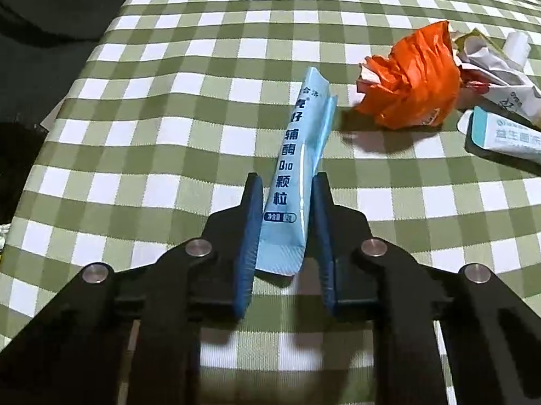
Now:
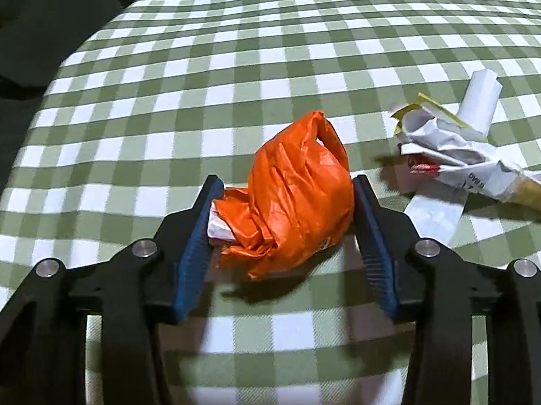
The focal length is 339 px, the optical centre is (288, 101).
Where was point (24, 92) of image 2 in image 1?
[47, 41]
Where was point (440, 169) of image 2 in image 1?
[489, 86]
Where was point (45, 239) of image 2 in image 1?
[124, 120]
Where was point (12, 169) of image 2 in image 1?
[85, 63]
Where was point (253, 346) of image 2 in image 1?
hidden
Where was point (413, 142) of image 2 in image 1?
[469, 61]
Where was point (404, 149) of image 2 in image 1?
[463, 66]
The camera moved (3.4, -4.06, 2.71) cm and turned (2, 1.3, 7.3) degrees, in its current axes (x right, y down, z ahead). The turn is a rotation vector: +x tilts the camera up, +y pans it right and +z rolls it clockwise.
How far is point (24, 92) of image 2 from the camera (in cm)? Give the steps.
Same point in image 1: (47, 41)
Lens distortion: too large to triangulate
Depth ≈ 97.2 cm
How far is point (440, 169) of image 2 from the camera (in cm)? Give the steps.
Same point in image 1: (489, 86)
Lens distortion: too large to triangulate
Depth ≈ 11.9 cm
